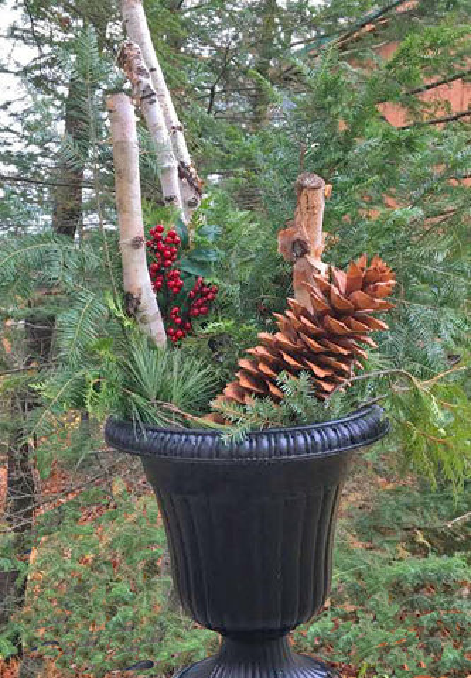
Which of the two, the red berry cluster at (176, 284) or the urn rim at (252, 444), is further from the camera?
Options: the urn rim | the red berry cluster
the red berry cluster

Does the cut log with bark at (133, 221) fit in 0.2 feet of space side to side?
Options: No | Yes
Yes

length the urn rim at (252, 444) please
Options: 0.8 feet | 1.2 feet
1.2 feet

Would you mind estimating how wide the large pine cone at (318, 335) is?
Options: 0.8 feet | 0.1 feet | 0.4 feet | 0.2 feet
0.4 feet

I want to know how far the large pine cone at (318, 335) is from the camera.
Options: 4.4 feet | 2.3 feet
4.4 feet

How long is the large pine cone at (318, 335), measured along its longest visible side?
Options: 0.7 feet | 1.6 feet | 0.4 feet | 1.0 feet
1.0 feet

Along the viewing direction, how far away is the cut log with bark at (133, 221)?
Options: 2.7 feet | 0.9 feet | 4.7 feet | 1.5 feet
4.7 feet

What's the physical length of the red berry cluster at (176, 284)?
Options: 0.6 feet | 0.3 feet
0.6 feet

